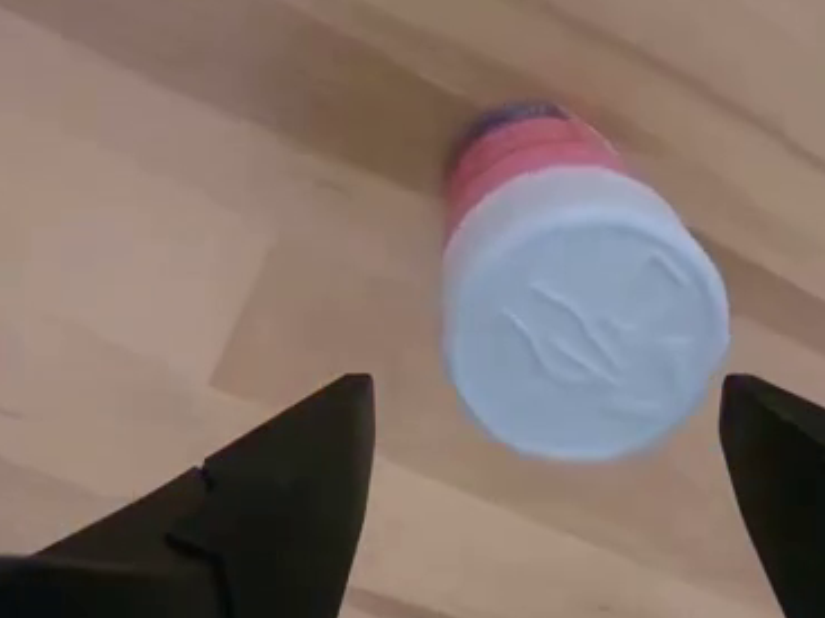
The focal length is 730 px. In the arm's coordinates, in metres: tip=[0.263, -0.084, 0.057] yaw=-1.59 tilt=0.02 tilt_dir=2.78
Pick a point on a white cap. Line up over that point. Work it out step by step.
White cap: pixel (585, 295)
Spot straight below the gripper: (556, 401)
Offset right in the picture ≈ 0.003 m
Offset up in the picture ≈ 0.020 m
Picture right, in the arm's axes = (cos(yaw), sin(yaw)) = (cos(-1.59), sin(-1.59)) = (-0.019, -1.000)
Picture up, in the arm's axes = (-sin(yaw), cos(yaw)) = (1.000, -0.019)
Move = offset right × picture right + offset up × picture up = 0.003 × (-0.019, -1.000) + 0.020 × (1.000, -0.019) = (0.020, -0.003) m
Target = tip + move = (0.263, -0.084) + (0.020, -0.003) = (0.283, -0.087) m
Distance to move = √(0.020² + (-0.003)²) = 0.02022 m
Lined up already (within 0.02 m)? 0.02022 ≥ 0.02, so no
